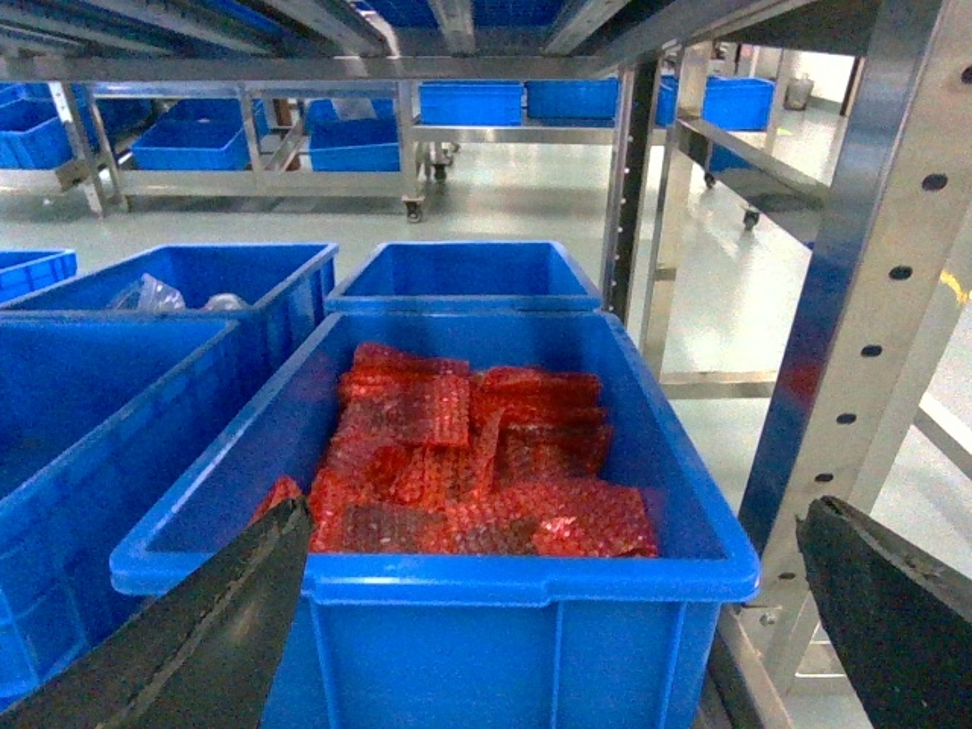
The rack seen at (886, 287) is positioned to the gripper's right.
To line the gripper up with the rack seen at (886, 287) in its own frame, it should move 210 mm to the right and 59 mm down.
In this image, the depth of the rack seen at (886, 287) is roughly 345 mm.
